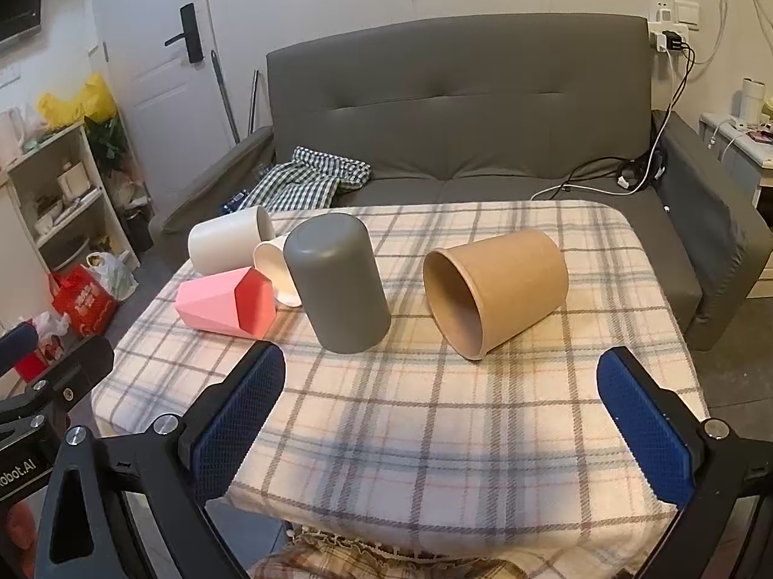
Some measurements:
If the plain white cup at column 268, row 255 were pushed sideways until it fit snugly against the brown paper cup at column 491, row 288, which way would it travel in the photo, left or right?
right
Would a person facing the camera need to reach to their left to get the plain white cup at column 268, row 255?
no
